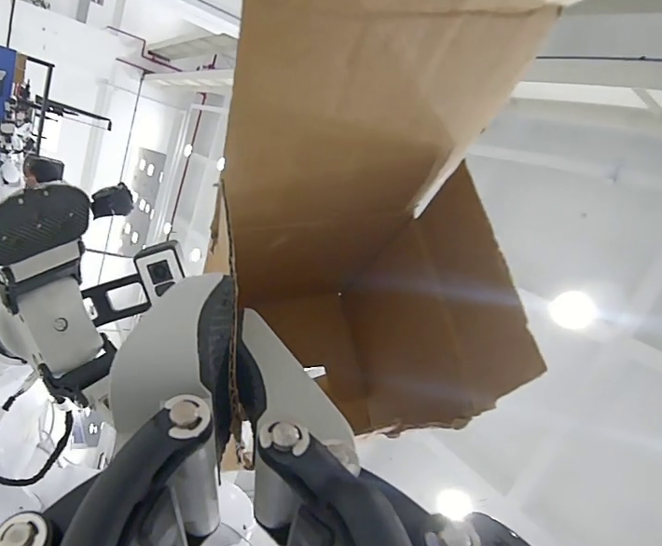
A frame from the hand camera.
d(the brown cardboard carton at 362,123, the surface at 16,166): 232.7 cm
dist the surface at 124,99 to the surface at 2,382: 837.9 cm
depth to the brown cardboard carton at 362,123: 13.0 cm
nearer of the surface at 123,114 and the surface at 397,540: the surface at 397,540
